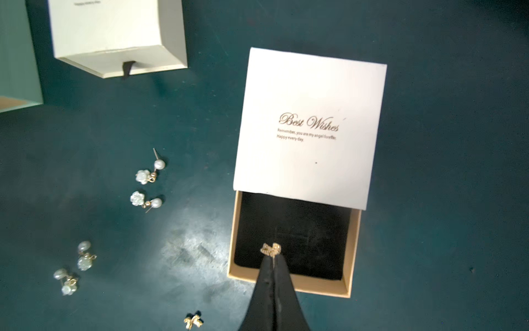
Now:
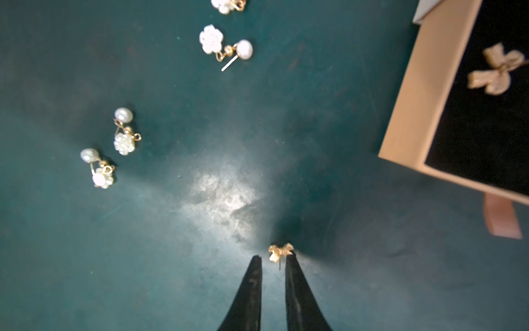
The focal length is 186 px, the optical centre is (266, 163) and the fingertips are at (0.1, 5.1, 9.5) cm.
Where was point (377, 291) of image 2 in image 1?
out of view
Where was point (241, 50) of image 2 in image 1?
[154, 204]
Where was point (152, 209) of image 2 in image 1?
[106, 303]
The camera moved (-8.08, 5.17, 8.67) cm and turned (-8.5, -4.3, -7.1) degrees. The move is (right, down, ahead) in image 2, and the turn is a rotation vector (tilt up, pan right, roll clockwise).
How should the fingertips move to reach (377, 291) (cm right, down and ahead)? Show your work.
Same point in image 1: out of view, so can't triangulate
Estimated depth ≈ 11.0 cm
Right of the camera ≈ 6.6 cm
Down from the camera ≈ 7.1 cm
Offset = (right, down, depth) − fingertips = (6.6, 7.1, 11.0) − (0.1, 5.1, 9.5) = (6.5, 2.0, 1.5) cm
Would the fingertips close on that exact spot? no
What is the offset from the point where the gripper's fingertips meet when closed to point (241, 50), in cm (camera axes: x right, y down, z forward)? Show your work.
Same point in image 1: (154, 204)
Lens distortion: small, but non-square pixels can throw off triangulation
Estimated depth ≈ 9.8 cm
Right of the camera ≈ -1.3 cm
Down from the camera ≈ -5.6 cm
Offset = (right, down, depth) − fingertips = (-1.3, -5.6, 9.8) − (0.1, 5.1, 9.5) = (-1.4, -10.7, 0.3) cm
Would the fingertips close on that exact spot? no
